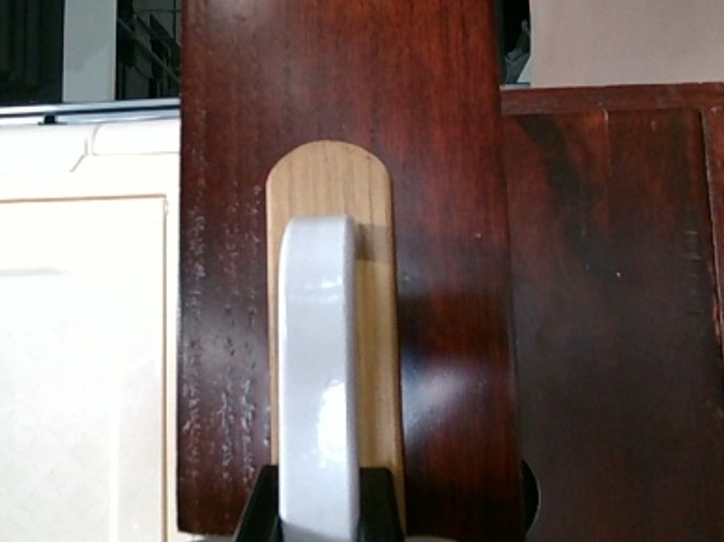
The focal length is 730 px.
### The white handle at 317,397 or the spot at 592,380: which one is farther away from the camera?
I think the spot at 592,380.

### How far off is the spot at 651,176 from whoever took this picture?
It's roughly 30.0 centimeters from the lens.

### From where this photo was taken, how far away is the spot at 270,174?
I'd say 16.3 centimeters.

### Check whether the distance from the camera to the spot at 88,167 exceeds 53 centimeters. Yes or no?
No.

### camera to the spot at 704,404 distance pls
29.4 centimeters, roughly.

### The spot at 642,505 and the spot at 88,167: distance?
Approximately 27.4 centimeters.

